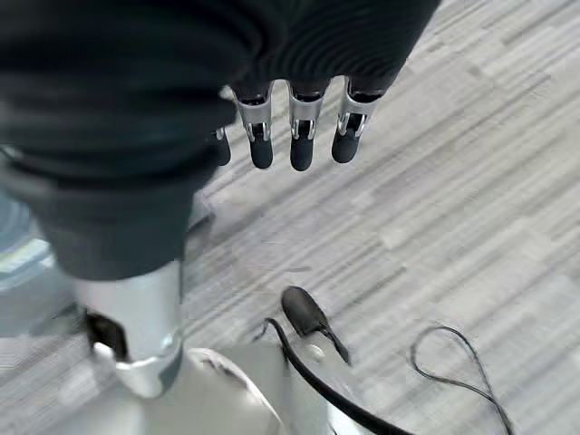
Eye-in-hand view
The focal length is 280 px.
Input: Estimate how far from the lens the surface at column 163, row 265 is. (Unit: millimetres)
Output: Looks like 75 mm.
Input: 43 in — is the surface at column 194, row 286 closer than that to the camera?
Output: Yes
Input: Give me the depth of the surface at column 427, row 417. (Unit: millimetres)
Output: The surface at column 427, row 417 sits about 525 mm away.
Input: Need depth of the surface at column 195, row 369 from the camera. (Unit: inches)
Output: The surface at column 195, row 369 sits about 8.8 in away.
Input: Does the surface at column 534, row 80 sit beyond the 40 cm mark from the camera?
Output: Yes
